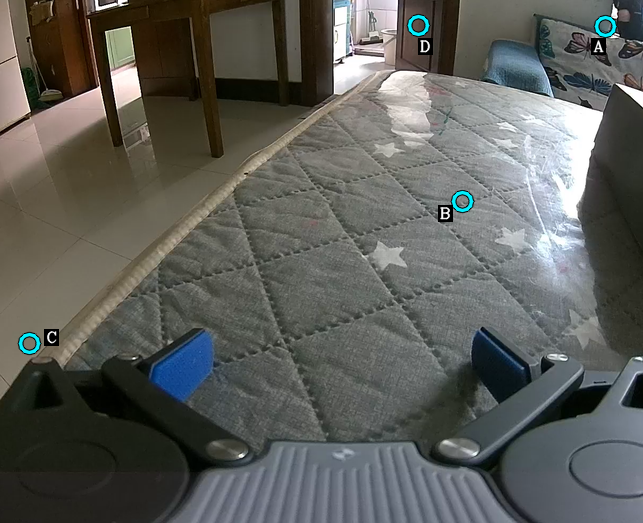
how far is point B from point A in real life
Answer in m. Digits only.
1.944
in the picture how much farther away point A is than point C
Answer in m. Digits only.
0.309
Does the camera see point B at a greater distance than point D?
No.
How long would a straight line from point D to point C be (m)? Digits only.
2.622
